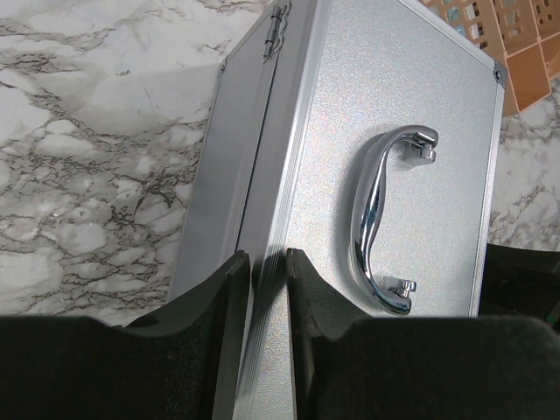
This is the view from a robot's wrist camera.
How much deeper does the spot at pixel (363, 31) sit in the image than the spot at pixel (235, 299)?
approximately 0.066m
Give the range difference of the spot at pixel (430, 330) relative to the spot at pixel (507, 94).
approximately -0.341m
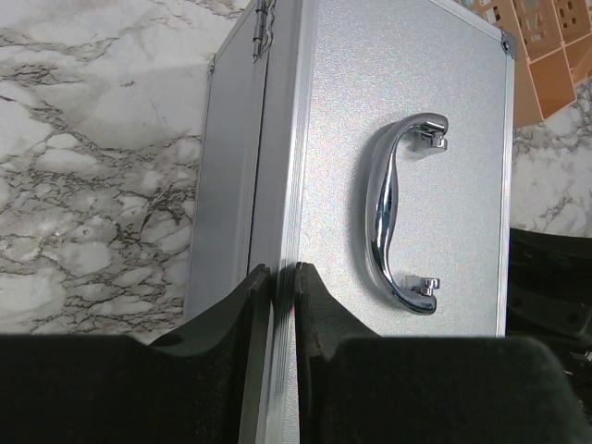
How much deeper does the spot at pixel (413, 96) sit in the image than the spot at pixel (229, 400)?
approximately 0.118m
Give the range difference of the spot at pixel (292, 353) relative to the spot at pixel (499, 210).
approximately -0.070m
